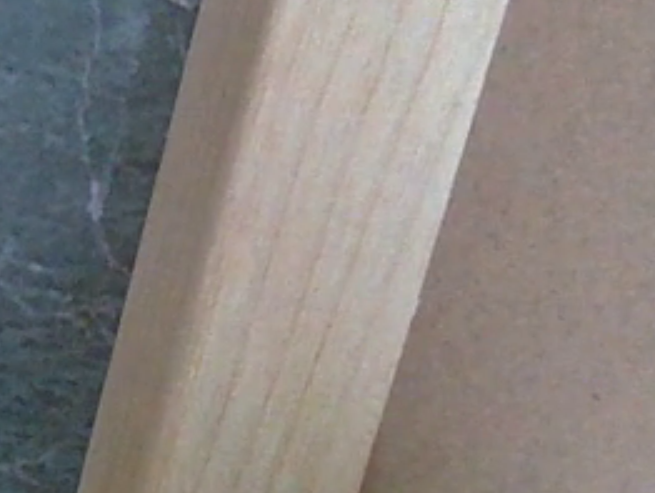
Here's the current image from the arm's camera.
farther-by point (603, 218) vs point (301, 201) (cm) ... 3.9
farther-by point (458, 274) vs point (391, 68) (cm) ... 3.4
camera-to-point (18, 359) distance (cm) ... 9.7
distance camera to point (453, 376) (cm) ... 11.4
